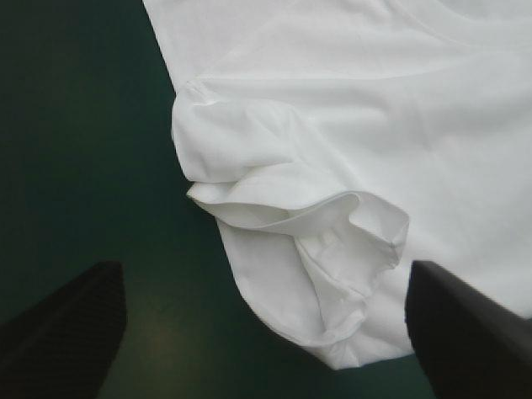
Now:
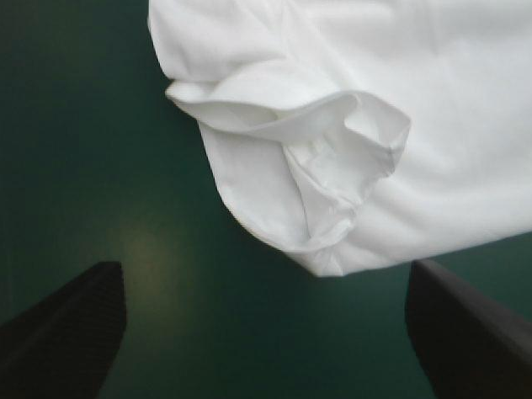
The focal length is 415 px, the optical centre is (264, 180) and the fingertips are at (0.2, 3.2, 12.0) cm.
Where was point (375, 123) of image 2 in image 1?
[377, 218]
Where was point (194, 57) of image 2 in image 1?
[212, 163]
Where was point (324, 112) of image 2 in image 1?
[330, 209]
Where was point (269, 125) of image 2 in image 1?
[282, 222]
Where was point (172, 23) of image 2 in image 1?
[193, 134]
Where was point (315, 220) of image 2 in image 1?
[329, 311]
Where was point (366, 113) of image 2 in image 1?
[368, 209]
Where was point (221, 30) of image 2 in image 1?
[236, 139]
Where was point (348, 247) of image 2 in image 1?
[361, 337]
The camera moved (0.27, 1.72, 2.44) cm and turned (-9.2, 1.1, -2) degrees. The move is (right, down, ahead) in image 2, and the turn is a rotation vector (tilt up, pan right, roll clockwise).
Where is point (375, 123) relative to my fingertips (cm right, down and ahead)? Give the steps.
Match in image 1: (377, 218)
Lens distortion: small
With the camera's turn undone = (377, 218) rotated by (9.2, -1.1, 2) degrees = (368, 155)
Shift in y = 155 − 123 = 32 px
Pixels from centre = 155 − 180 = -25 px
Depth = (focal length × move down − pixels from centre × move ahead) ÷ shift = (415 × 1.72 − (-25) × 2.44) ÷ 32 = (713.8 − (-61)) ÷ 32 = 774.8 ÷ 32 = 24.2 cm
Right of the camera = (x − centre x) × depth ÷ focal length = (375 − 264) × 24.2 ÷ 415 = 6.5 cm
Down from the camera = (y − centre y) × depth ÷ focal length = (123 − 180) × 24.2 ÷ 415 = -3.3 cm
From the fingertips = (right, down, depth) − fingertips = (6.5, -3.3, 24.2) − (0.2, 3.2, 12.0) = (6.3, -6.5, 12.2) cm
Between the fingers? no
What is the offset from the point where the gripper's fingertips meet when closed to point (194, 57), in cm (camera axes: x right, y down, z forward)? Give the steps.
Match in image 1: (212, 163)
Lens distortion: small
With the camera's turn undone = (212, 163) rotated by (9.2, -1.1, 2) degrees = (205, 93)
Shift in y = 93 − 57 = 36 px
Pixels from centre = 93 − 180 = -87 px
Depth = (focal length × move down − pixels from centre × move ahead) ÷ shift = (415 × 1.72 − (-87) × 2.44) ÷ 36 = (713.8 − (-212.28)) ÷ 36 = 926.08 ÷ 36 = 25.7 cm
Right of the camera = (x − centre x) × depth ÷ focal length = (194 − 264) × 25.7 ÷ 415 = -4.3 cm
Down from the camera = (y − centre y) × depth ÷ focal length = (57 − 180) × 25.7 ÷ 415 = -7.6 cm
From the fingertips = (right, down, depth) − fingertips = (-4.3, -7.6, 25.7) − (0.2, 3.2, 12.0) = (-4.5, -10.8, 13.7) cm
Between the fingers? no
